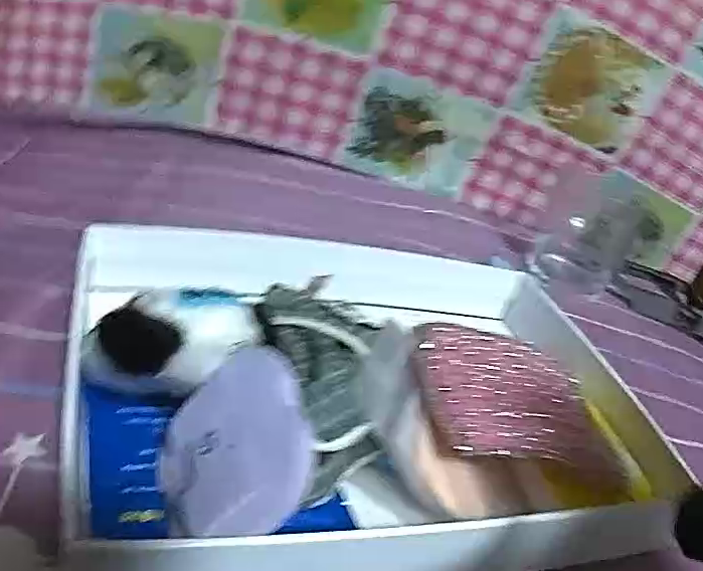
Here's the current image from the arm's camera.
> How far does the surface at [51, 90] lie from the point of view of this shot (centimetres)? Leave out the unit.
53.2
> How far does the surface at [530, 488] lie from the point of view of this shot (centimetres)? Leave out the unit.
23.9
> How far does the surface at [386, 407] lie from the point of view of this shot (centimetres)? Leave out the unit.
22.3
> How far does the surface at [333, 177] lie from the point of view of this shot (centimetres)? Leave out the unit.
56.1
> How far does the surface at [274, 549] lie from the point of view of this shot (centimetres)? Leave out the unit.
16.1
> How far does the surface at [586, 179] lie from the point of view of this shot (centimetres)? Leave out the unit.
46.9
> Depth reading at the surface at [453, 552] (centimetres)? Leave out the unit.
19.1
